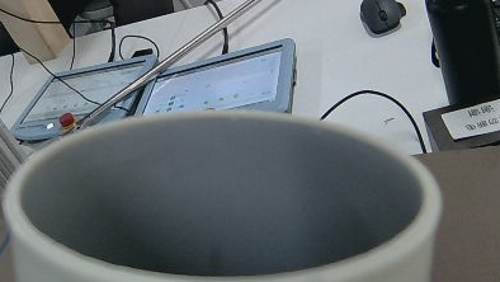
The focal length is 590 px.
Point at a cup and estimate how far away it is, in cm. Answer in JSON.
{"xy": [211, 247], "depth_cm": 15.8}
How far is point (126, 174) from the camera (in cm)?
15.1
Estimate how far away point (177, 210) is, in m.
0.156
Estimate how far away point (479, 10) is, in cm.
67.2
